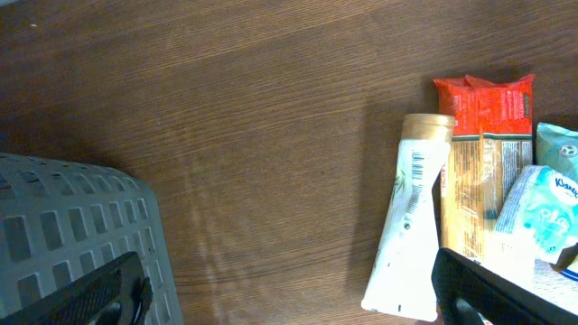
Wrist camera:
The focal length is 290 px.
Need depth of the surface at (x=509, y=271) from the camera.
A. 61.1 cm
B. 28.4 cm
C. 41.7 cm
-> B
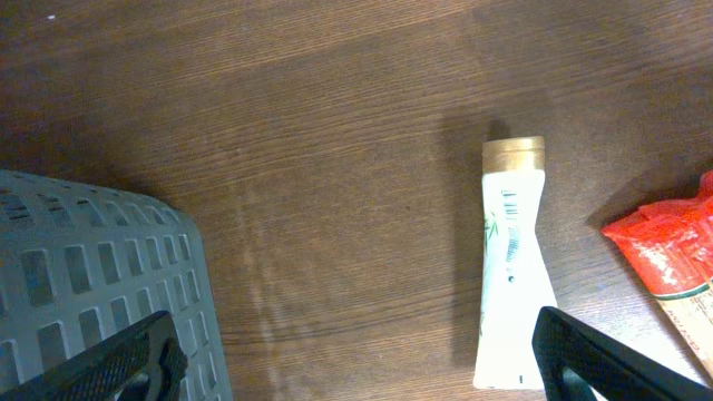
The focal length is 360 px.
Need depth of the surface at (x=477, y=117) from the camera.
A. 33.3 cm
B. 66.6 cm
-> A
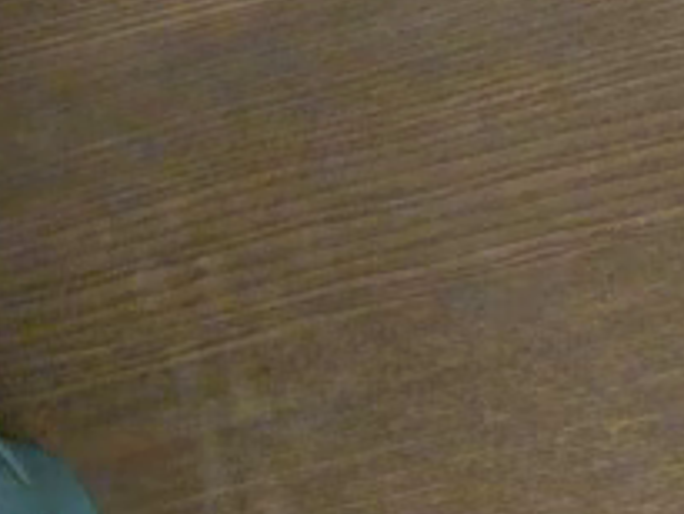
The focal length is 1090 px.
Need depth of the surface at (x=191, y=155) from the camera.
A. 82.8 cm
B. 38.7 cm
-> B
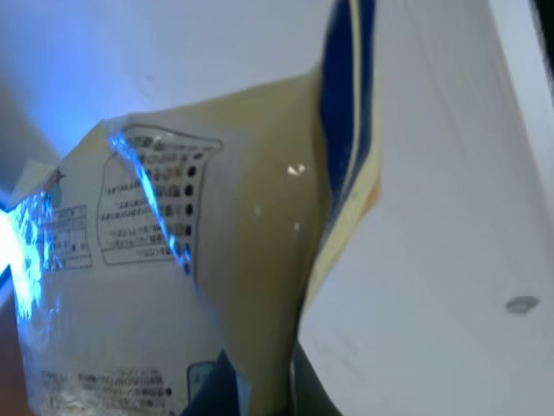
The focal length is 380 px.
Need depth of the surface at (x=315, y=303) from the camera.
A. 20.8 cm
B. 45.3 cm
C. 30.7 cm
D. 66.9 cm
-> C
